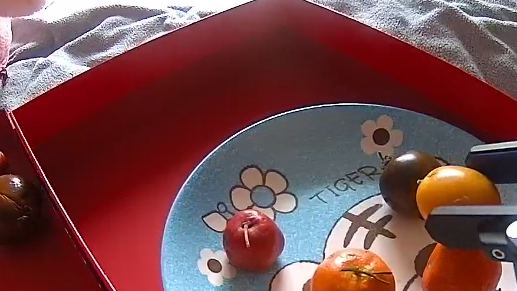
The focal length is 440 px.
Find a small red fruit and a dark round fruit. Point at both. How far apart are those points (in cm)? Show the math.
Small red fruit: at (254, 241), depth ≈ 21.0 cm
Dark round fruit: at (402, 174), depth ≈ 23.4 cm
Offset in the image plane ≈ 8.4 cm
Depth offset = 23.4 − 21.0 = 2.4 cm
Straight-line distance = √(offset in the image plane² + depth offset²) = √(8.4² + 2.4²) = 8.7 cm
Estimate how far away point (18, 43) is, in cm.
40.1
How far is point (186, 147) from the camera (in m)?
0.271
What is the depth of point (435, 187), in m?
0.180
